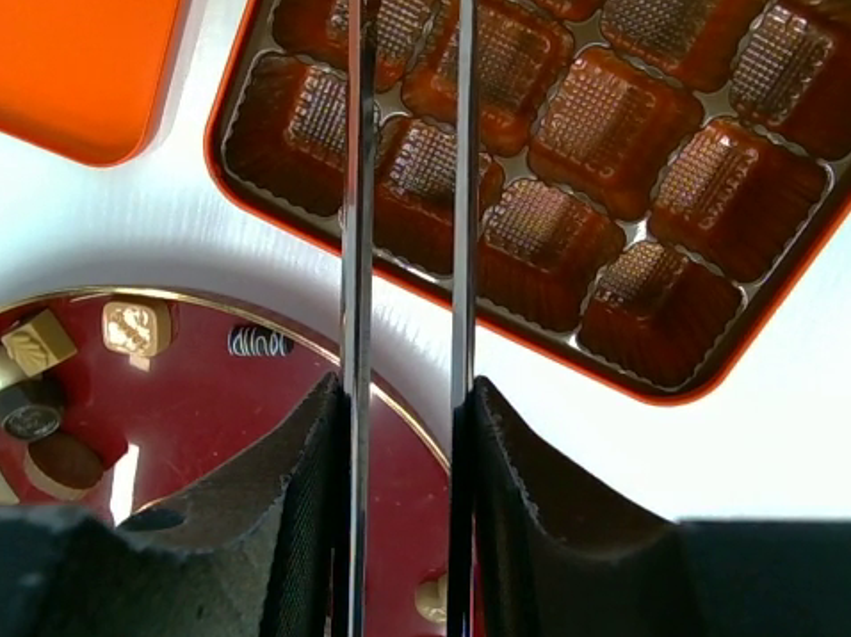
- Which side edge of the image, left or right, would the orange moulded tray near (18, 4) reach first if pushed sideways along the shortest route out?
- left
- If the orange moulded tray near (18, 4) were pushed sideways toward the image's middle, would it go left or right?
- right
